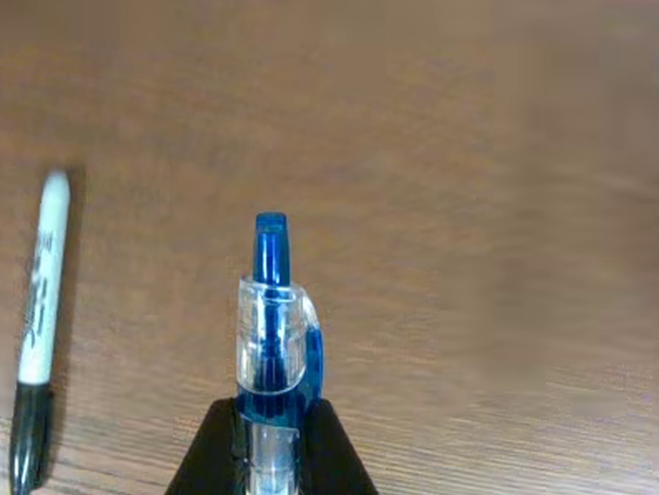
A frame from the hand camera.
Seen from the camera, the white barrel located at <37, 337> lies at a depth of 22 centimetres.
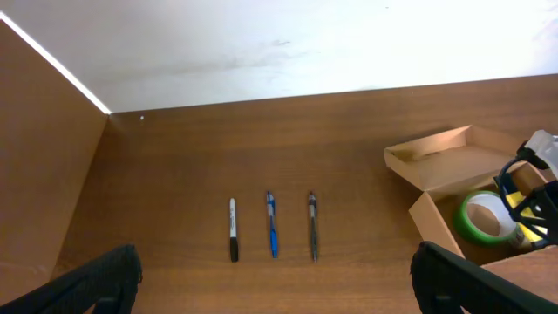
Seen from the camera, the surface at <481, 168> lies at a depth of 51 centimetres.
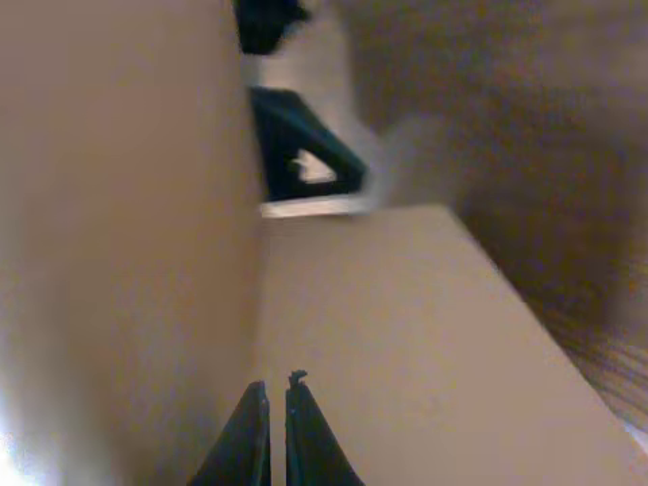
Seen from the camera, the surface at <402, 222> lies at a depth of 23 centimetres.
